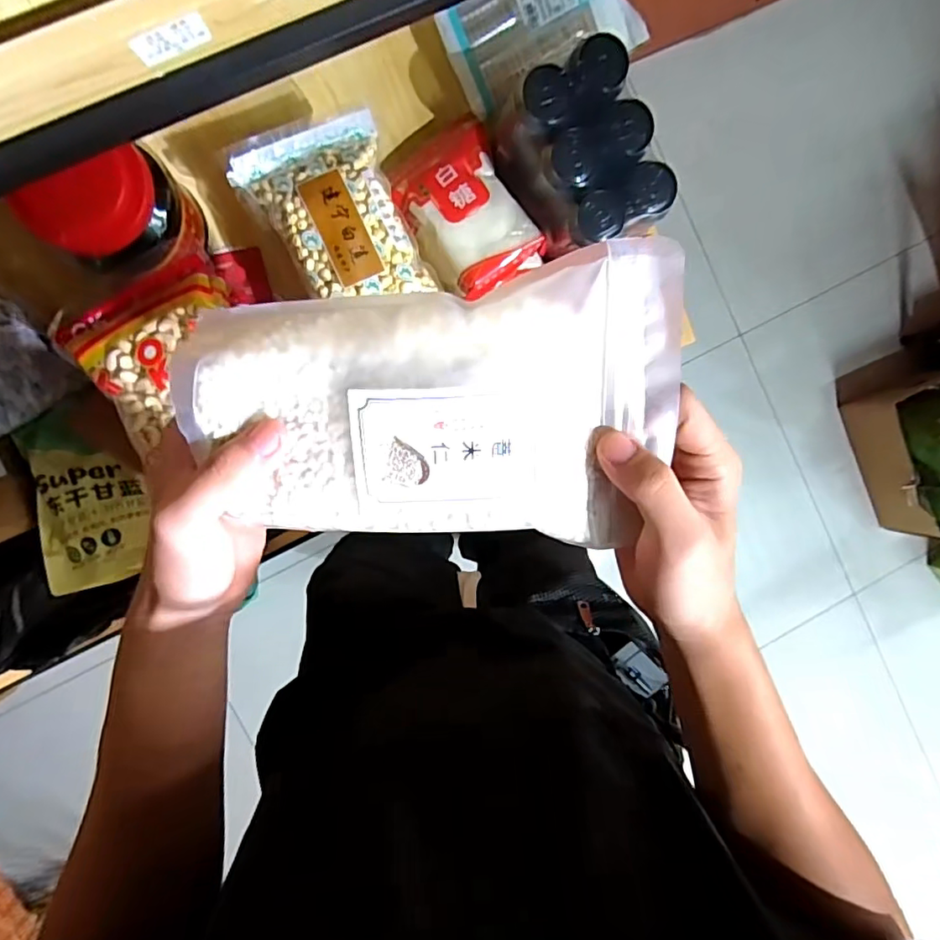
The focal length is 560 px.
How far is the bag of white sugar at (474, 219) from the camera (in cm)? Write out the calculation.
Edge pixels: (418, 133), (503, 283)
Physical size ≈ 20.4 cm
Size in the image = sqrt((503 - 418)^2 + (283 - 133)^2) = 172 px
Depth = focal length * physical size / size in the image = 560 * 20.4 / 172 = 66.4 cm
